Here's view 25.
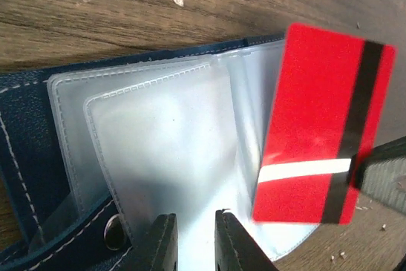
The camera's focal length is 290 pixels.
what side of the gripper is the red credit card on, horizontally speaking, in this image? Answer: Right.
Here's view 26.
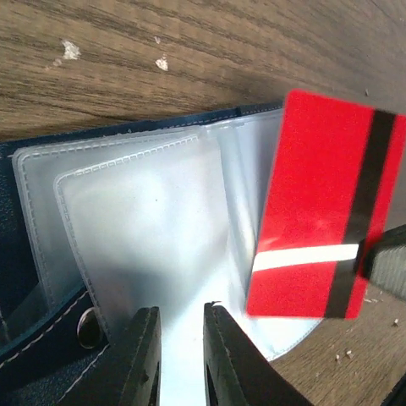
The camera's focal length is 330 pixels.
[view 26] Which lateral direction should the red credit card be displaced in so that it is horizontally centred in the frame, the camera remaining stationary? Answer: Left.
